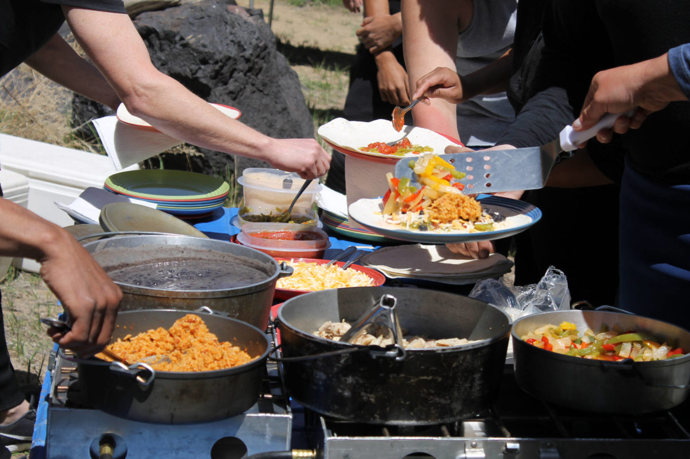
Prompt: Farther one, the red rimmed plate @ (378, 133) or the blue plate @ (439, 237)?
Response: The red rimmed plate

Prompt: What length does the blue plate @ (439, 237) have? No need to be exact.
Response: 27 centimetres

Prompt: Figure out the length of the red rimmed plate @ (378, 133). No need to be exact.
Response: 27 centimetres

